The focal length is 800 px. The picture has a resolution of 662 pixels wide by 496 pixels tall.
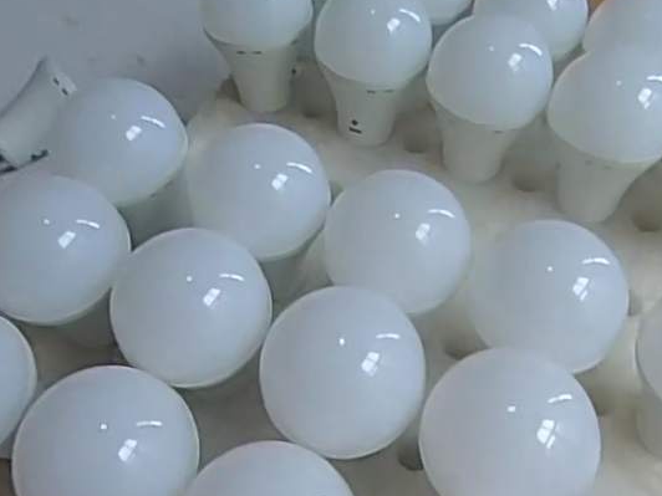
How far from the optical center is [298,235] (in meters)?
0.371

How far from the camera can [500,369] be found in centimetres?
30.9

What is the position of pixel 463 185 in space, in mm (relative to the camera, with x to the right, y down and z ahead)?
(79, -37, 475)

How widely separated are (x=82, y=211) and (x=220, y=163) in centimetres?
6.6

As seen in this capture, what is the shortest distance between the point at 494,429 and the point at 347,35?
0.238 meters

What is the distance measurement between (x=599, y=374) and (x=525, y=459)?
0.121m

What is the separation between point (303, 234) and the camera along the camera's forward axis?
1.222 feet

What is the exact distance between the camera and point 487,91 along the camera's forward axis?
16.67 inches

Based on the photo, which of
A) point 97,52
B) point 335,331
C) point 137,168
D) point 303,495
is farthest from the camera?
point 97,52

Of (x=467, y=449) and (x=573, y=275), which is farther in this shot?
(x=573, y=275)

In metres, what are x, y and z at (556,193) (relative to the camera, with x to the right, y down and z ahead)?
(0.132, -0.032, 0.467)

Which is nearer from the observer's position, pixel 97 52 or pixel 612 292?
pixel 612 292

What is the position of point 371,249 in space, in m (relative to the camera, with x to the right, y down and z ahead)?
(0.018, 0.000, 0.349)

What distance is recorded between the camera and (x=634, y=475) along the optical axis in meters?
0.373

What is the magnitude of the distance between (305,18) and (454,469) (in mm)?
284

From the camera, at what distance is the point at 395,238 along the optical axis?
0.351 m

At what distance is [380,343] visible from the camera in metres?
0.319

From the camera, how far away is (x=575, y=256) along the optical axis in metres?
0.338

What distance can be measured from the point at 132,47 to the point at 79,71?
5.8cm

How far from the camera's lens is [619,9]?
45.0 centimetres

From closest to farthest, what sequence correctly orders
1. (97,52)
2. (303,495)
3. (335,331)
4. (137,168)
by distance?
1. (303,495)
2. (335,331)
3. (137,168)
4. (97,52)

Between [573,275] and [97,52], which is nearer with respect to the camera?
[573,275]

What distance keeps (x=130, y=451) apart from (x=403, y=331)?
0.371 ft
